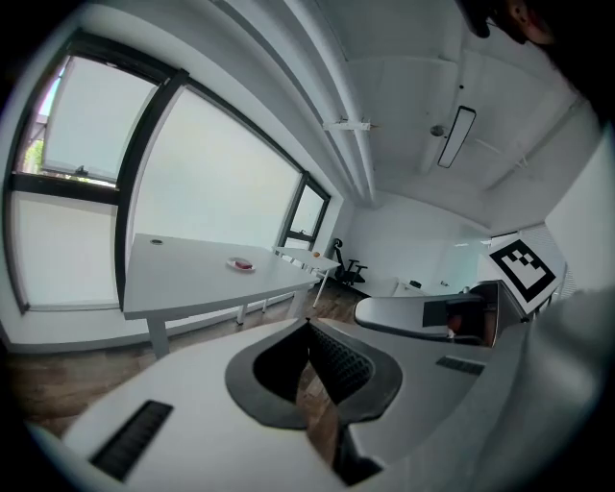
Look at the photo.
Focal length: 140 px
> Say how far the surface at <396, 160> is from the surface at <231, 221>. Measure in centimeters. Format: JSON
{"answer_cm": 374}
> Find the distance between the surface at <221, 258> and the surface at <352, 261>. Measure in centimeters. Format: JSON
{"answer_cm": 298}
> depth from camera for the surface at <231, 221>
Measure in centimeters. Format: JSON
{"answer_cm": 129}
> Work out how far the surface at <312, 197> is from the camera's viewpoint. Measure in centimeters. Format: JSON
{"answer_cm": 225}
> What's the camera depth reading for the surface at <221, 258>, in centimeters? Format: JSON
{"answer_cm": 65}
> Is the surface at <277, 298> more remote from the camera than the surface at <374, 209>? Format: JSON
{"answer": false}
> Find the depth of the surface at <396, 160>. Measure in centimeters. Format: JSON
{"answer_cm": 286}
